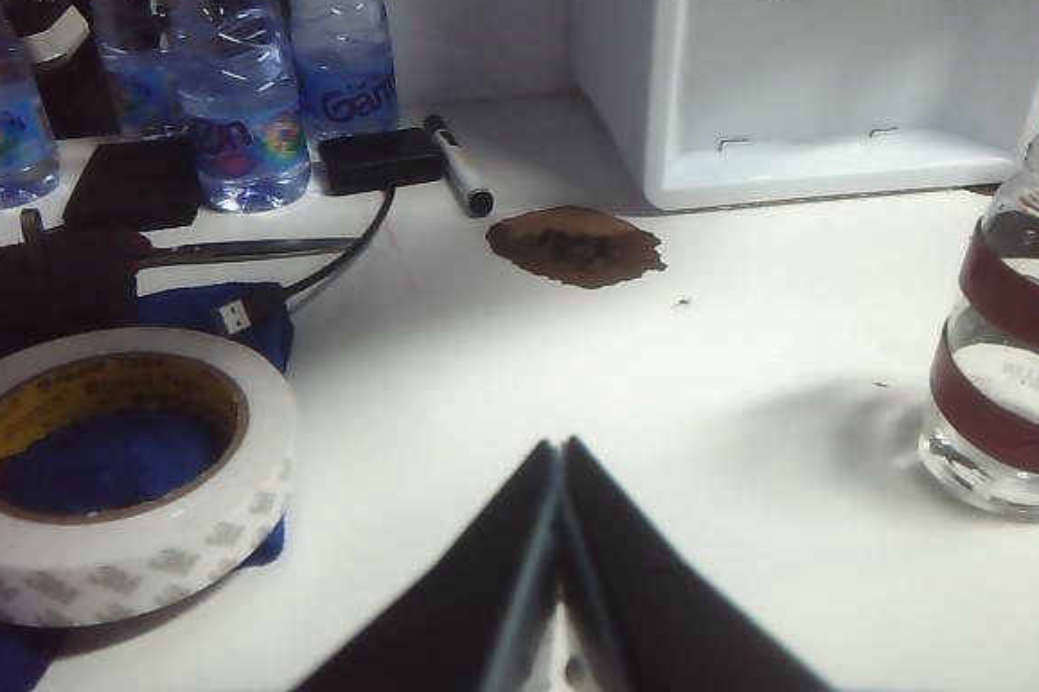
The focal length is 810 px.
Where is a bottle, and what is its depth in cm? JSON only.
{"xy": [236, 85], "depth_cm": 47.8}
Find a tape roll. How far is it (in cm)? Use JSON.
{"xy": [115, 565], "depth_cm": 25.4}
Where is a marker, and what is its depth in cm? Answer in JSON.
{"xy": [475, 198], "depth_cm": 49.9}
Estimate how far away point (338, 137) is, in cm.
56.6
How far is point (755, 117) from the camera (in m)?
0.516
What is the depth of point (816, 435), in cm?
34.1
